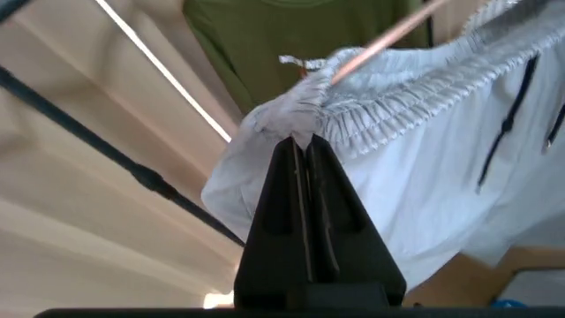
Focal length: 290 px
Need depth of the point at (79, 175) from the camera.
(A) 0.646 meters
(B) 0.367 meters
(A)
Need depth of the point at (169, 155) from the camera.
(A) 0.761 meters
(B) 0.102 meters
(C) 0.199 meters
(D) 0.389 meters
(A)
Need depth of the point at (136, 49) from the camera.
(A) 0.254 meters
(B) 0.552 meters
(B)
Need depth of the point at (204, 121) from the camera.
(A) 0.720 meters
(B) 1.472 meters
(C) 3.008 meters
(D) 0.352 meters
(A)
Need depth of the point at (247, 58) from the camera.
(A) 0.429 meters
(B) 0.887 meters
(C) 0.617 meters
(C)
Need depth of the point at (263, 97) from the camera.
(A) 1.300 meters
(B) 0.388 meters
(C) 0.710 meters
(C)
